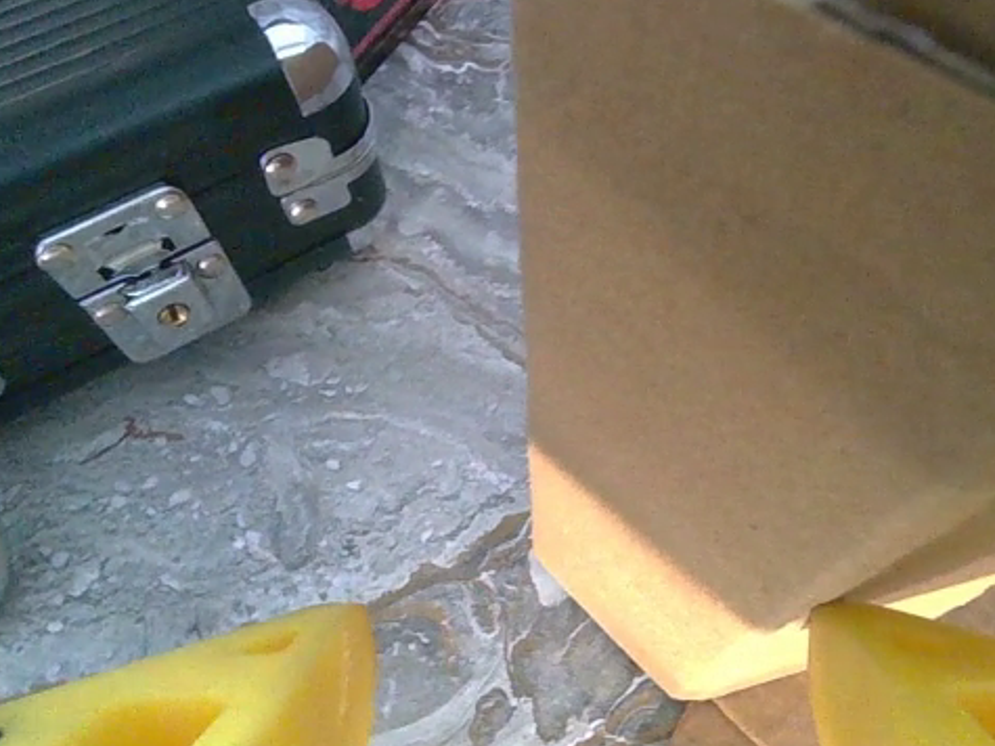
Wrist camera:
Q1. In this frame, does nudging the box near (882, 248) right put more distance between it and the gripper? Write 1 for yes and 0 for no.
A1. 1

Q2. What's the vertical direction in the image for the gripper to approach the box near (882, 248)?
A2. up

